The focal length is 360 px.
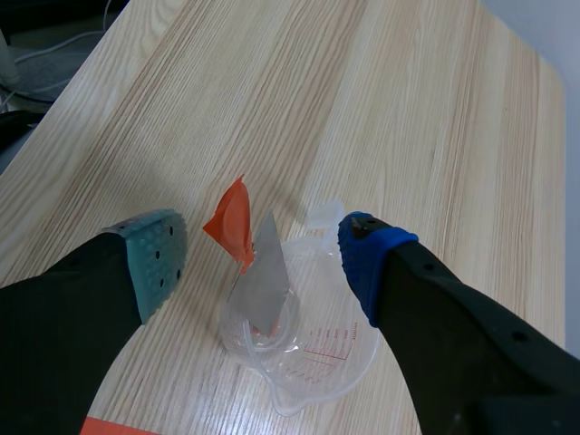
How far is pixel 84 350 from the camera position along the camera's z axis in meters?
0.085

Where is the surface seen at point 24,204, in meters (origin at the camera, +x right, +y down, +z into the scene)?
(-0.179, -0.007, 0.231)

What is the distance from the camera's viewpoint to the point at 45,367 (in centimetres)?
7.0

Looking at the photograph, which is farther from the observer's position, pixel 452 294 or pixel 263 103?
pixel 263 103

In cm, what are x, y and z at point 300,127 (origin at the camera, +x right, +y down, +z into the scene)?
(0.4, -8.5, 34.1)

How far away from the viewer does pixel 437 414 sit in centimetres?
8.8

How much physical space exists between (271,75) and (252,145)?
7.9 cm

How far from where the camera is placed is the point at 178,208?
0.273 m

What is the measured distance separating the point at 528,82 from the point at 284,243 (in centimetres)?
51.0

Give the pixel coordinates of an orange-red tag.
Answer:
(234,223)

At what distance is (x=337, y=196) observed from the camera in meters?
0.341

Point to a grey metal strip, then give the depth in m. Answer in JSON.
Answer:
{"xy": [264, 282], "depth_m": 0.215}

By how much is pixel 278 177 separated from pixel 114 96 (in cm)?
14.5

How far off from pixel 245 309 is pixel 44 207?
0.153 meters

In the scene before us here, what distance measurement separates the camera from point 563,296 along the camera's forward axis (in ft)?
1.510

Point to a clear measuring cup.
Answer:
(308, 349)

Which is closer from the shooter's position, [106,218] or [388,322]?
[388,322]

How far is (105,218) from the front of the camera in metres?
0.250

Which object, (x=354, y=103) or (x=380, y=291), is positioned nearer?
(x=380, y=291)

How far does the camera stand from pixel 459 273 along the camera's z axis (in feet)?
1.269
